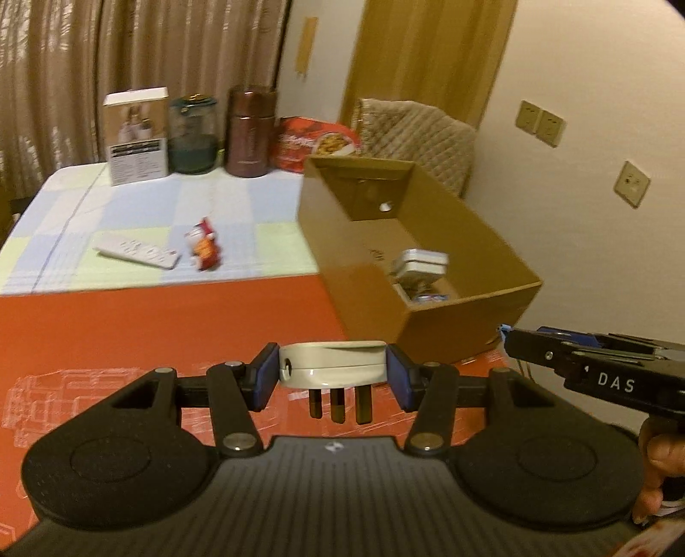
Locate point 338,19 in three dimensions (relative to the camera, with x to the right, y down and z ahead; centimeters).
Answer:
(1.2, -71.7, 70.2)

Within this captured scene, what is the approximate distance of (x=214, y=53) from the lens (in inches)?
44.26

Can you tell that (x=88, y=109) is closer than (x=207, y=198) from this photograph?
No

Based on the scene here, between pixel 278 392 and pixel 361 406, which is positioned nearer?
pixel 361 406

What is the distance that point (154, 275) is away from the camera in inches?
15.84

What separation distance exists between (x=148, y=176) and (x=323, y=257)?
1.473 feet

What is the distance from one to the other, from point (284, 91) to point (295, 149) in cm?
75.5

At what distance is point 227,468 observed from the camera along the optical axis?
5.1 centimetres

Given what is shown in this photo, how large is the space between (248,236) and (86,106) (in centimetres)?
135.2

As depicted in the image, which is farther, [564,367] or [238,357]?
[238,357]

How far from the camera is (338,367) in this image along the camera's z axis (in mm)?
128

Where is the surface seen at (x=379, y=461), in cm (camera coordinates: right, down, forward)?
(0.9, 3.7, 5.5)

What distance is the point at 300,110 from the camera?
41.43 inches

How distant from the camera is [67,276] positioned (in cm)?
35.5

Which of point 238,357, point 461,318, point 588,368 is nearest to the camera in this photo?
point 588,368

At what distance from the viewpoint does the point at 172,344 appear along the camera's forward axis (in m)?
0.333

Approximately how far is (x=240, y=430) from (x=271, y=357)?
6.0 centimetres

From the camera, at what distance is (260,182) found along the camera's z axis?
0.661 m

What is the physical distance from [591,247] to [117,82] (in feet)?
6.112

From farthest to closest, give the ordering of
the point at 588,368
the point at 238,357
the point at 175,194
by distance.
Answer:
the point at 175,194 > the point at 238,357 > the point at 588,368

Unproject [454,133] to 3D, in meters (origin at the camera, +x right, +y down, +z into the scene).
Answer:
(0.359, -0.416, 0.850)

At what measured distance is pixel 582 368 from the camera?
117 millimetres

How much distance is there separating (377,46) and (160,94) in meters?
0.531
